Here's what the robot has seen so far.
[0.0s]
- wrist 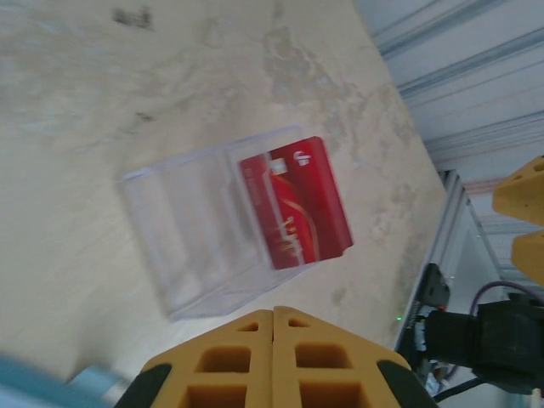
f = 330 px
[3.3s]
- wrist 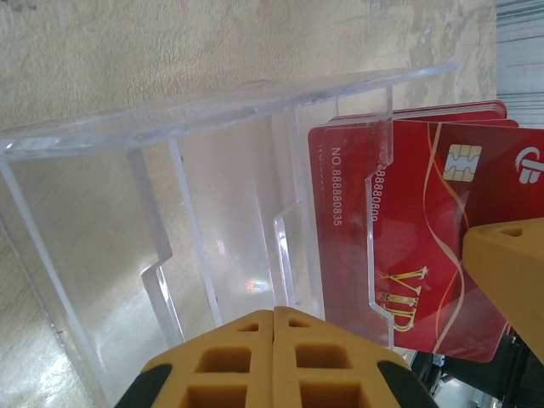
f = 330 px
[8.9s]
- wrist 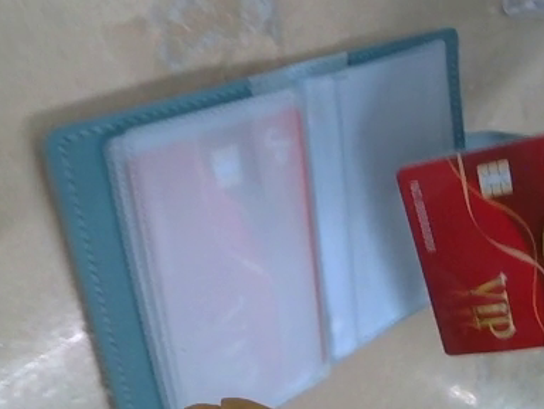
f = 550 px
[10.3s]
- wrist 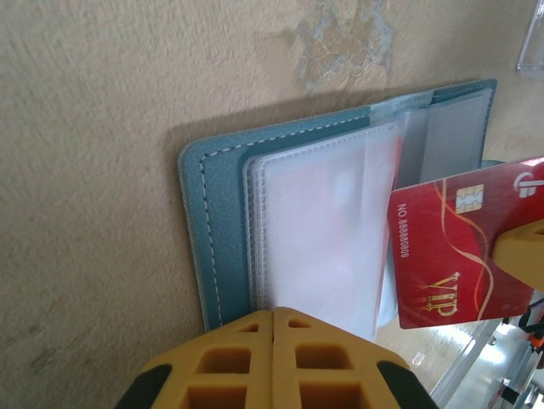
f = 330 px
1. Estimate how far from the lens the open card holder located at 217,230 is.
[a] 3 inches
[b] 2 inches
[a] 3 inches
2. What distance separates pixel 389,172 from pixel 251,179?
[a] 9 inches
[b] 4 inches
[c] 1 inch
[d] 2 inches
[d] 2 inches
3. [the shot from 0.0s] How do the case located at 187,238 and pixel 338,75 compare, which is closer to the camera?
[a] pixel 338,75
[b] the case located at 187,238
[b] the case located at 187,238
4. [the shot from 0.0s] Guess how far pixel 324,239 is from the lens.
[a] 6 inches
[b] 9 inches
[b] 9 inches
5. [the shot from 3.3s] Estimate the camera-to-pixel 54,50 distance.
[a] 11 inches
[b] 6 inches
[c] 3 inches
[c] 3 inches
